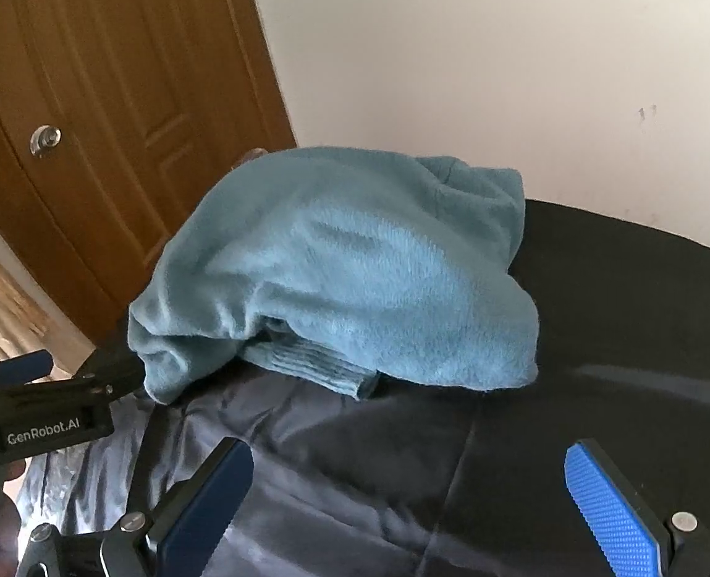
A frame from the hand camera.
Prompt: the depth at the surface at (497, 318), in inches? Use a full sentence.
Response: From where the picture was taken, the surface at (497, 318) is about 7.4 in away.

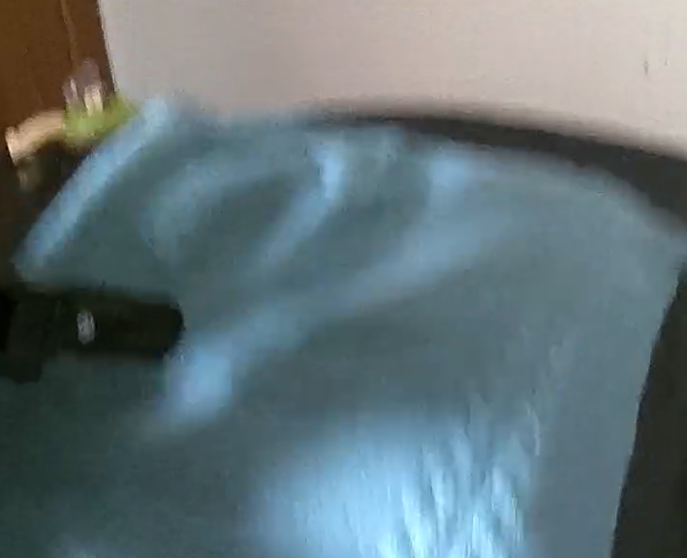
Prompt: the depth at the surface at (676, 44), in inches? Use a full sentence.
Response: From where the picture was taken, the surface at (676, 44) is about 43.1 in away.

